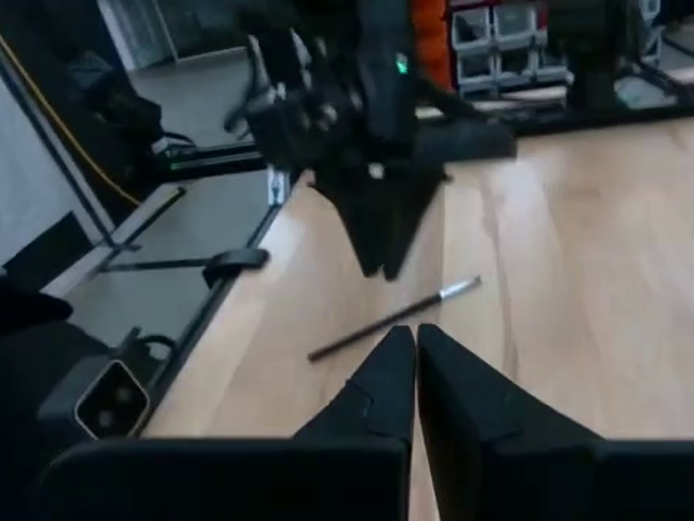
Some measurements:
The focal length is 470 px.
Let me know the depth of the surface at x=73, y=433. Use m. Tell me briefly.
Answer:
About 0.260 meters from the camera.
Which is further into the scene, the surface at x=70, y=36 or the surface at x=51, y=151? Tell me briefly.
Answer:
The surface at x=51, y=151 is further.
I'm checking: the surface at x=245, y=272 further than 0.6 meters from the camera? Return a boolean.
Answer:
False
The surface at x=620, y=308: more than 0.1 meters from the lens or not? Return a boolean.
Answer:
True
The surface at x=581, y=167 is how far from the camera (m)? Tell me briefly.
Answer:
Maybe 0.456 meters.
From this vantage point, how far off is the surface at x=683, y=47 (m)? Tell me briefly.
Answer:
About 2.640 meters.
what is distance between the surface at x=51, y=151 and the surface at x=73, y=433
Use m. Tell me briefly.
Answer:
roughly 2.275 meters
